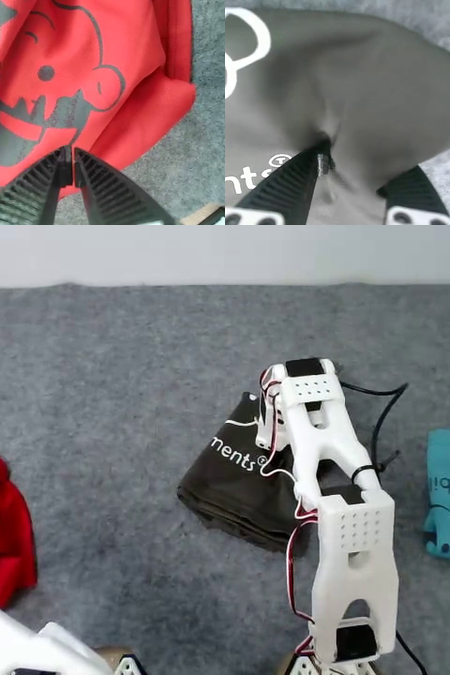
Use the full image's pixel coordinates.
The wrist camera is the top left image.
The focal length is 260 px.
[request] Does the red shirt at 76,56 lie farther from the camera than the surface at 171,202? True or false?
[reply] false
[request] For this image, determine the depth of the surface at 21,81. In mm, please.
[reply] 150 mm
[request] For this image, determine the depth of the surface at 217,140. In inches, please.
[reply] 8.3 in
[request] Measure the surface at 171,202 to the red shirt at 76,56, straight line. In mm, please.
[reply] 148 mm
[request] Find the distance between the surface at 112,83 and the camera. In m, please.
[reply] 0.150 m
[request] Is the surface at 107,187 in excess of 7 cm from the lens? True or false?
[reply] true
